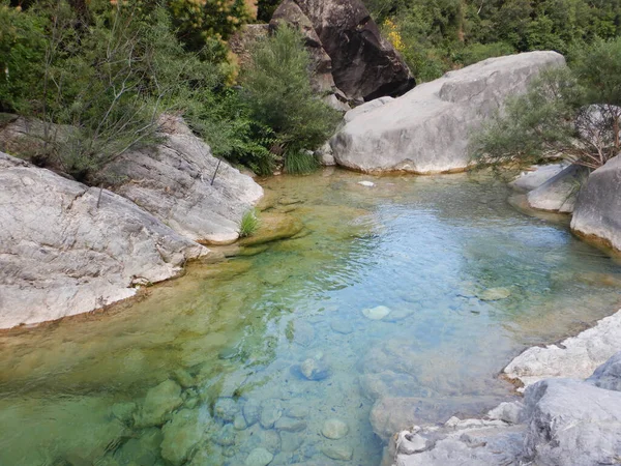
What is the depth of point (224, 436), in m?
4.191
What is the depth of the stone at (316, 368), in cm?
516.2
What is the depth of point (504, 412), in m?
3.732
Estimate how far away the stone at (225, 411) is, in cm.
453.5
